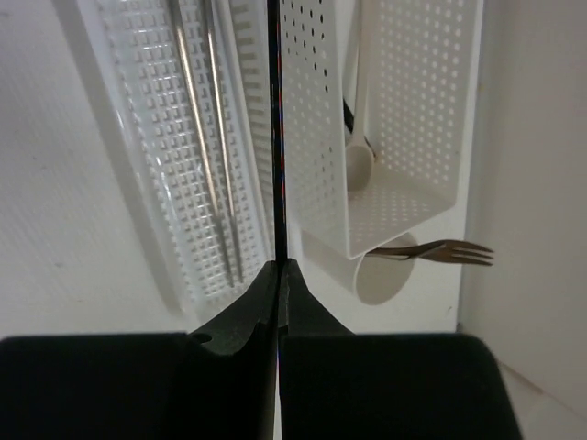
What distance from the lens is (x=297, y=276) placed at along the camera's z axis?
12.3 centimetres

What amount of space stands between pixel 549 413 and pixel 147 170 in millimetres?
644

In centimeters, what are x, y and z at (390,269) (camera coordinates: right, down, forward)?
(8.9, 4.4, 34.1)

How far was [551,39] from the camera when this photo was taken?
1.221 feet

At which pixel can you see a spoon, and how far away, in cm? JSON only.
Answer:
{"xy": [359, 165], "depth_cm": 32.7}

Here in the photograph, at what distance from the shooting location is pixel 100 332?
280mm

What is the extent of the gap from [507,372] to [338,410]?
2.338 ft

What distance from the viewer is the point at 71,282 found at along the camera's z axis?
25.6cm

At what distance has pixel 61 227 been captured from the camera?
0.786 feet

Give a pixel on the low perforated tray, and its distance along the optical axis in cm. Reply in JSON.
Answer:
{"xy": [138, 183], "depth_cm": 25.5}

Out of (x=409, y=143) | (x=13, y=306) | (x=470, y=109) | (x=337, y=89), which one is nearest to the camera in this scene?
(x=337, y=89)

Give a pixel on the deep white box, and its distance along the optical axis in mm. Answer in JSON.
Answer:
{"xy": [413, 110], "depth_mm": 306}

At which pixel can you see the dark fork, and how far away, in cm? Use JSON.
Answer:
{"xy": [440, 250], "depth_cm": 31.2}

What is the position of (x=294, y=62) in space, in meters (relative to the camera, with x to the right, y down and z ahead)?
(0.000, -0.098, 0.221)

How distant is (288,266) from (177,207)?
6.57 inches

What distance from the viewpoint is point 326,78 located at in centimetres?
20.3

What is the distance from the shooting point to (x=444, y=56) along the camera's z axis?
0.872ft

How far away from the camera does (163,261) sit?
0.286 metres

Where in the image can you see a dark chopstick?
[275, 137]

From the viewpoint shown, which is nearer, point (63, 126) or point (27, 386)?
point (27, 386)

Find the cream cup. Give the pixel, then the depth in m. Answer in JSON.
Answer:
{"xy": [390, 275], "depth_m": 0.340}

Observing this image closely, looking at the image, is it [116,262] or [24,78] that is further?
[116,262]
